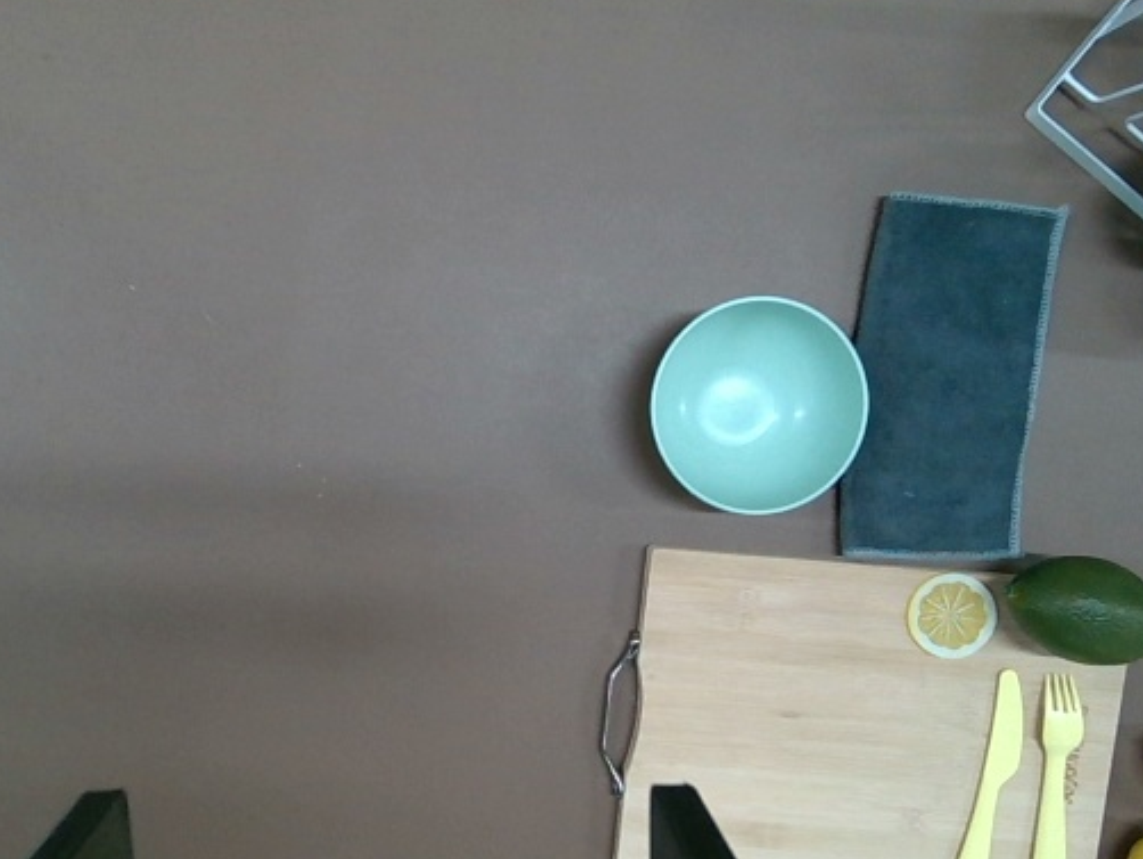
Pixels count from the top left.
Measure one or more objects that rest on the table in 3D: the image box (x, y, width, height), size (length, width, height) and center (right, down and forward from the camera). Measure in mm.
mint green bowl: [651, 296, 219, 219]; [131, 127, 42]; [115, -15, 588] mm

